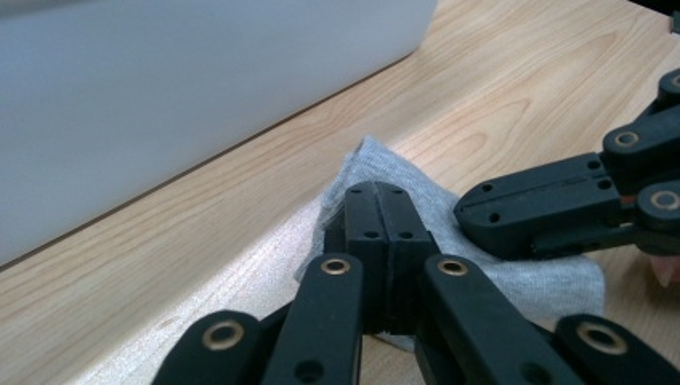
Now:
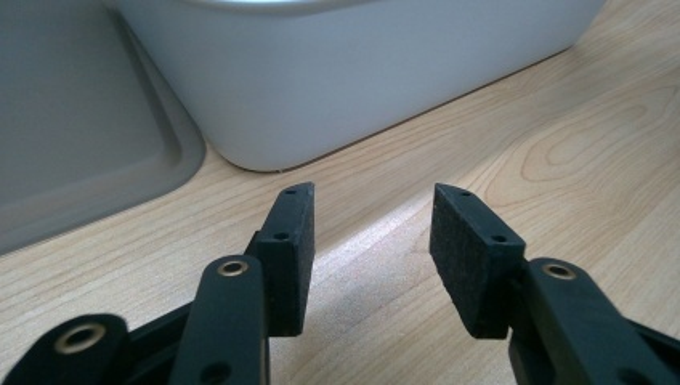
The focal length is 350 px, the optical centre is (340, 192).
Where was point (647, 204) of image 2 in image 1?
hidden
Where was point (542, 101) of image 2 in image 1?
[356, 140]
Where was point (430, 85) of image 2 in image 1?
[145, 152]
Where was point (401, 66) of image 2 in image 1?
[22, 151]
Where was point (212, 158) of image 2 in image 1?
out of view
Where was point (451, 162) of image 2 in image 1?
[178, 271]
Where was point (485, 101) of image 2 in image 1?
[271, 149]
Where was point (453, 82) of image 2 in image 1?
[197, 137]
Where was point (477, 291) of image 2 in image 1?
on the gripper
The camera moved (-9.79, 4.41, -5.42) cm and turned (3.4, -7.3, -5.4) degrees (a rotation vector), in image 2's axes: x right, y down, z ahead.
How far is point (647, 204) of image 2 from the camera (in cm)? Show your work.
In image 1: hidden, so can't triangulate
Estimated depth ≈ 16.7 cm
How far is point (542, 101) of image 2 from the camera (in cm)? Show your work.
In image 1: (356, 140)
Lens distortion: small
With the camera's turn undone = (356, 140) rotated by (-3.4, 7.3, 5.4) degrees = (405, 164)
Parallax in x = 405 − 542 = -137 px
Pixels from centre = 405 − 340 = 65 px
Depth = (focal length × move right − pixels from centre × move ahead) / parallax = (350 × (-9.79) − 65 × (-5.42)) / (-137) = (-3426.5 − (-352.3)) / (-137) = -3074.2 / (-137) = 22.4 cm
